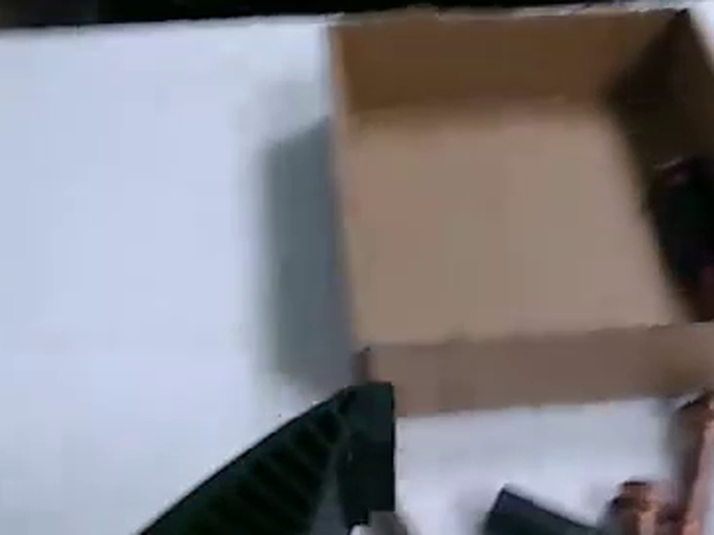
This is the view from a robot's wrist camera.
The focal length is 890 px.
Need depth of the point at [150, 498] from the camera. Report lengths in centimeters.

29.1 centimetres

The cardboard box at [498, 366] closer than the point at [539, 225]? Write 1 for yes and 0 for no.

1

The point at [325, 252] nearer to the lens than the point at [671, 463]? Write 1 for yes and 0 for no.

0

